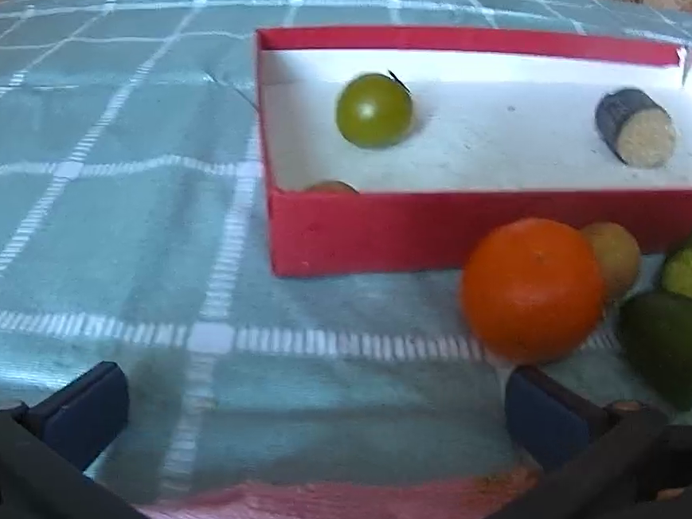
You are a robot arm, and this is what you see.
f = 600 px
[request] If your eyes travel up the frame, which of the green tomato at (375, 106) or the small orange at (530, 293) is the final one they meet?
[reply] the green tomato
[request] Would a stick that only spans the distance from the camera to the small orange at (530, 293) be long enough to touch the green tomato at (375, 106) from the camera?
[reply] no
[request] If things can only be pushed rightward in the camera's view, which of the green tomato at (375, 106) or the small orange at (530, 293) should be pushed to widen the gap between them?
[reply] the small orange
